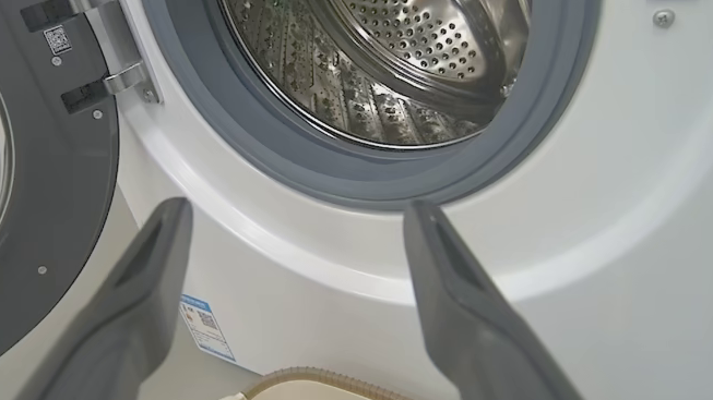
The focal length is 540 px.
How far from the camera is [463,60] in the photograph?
66.1 cm

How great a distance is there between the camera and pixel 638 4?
0.264 meters

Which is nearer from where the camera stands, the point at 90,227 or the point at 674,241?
the point at 674,241

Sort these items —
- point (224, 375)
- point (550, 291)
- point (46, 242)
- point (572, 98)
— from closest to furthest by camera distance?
1. point (572, 98)
2. point (550, 291)
3. point (46, 242)
4. point (224, 375)

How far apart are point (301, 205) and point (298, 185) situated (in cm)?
2.1

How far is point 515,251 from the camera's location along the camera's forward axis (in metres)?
0.388

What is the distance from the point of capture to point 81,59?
1.340ft

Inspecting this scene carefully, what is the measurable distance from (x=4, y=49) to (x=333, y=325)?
0.365 metres

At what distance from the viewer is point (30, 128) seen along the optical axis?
0.395 m

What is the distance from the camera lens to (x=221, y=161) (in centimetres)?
48.0

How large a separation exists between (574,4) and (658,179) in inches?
4.12

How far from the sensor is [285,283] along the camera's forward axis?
51.2 centimetres

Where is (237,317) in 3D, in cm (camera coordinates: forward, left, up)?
(60.2, 13.2, -13.0)

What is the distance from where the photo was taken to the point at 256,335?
23.69 inches

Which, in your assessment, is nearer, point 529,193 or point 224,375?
point 529,193

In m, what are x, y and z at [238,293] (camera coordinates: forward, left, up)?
(0.569, 0.124, -0.098)

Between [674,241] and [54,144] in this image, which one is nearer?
[674,241]

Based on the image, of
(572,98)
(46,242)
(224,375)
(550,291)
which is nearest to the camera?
(572,98)

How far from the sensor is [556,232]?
1.193ft

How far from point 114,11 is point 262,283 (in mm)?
289

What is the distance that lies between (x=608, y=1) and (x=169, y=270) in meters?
0.263

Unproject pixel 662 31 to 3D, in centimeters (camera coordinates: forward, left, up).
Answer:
(26.6, -14.4, 8.1)

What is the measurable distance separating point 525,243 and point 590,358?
0.085 meters
